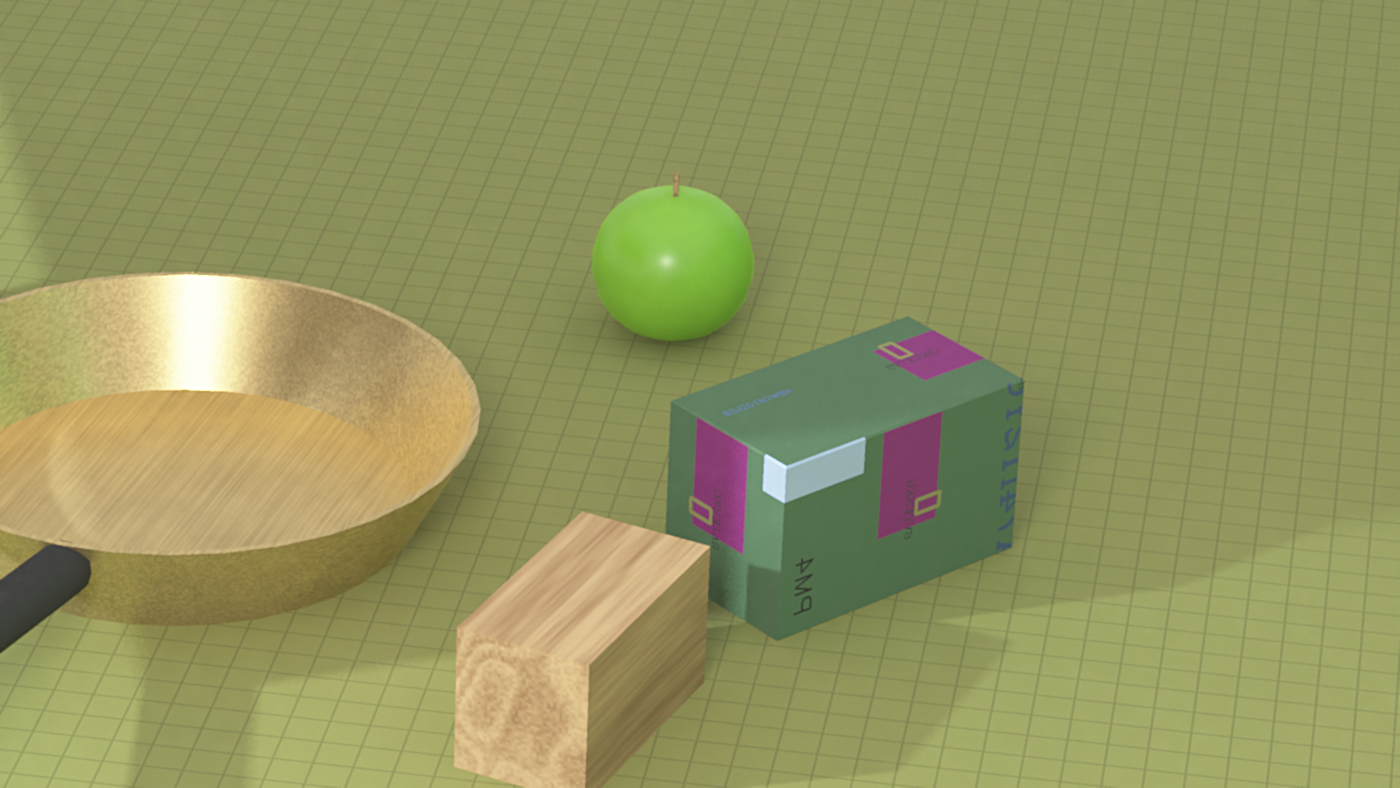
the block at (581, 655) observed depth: 193 centimeters
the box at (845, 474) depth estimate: 205 centimeters
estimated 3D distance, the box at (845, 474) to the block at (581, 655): 17 centimeters
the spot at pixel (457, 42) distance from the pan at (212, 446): 43 centimeters
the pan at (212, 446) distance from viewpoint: 218 centimeters
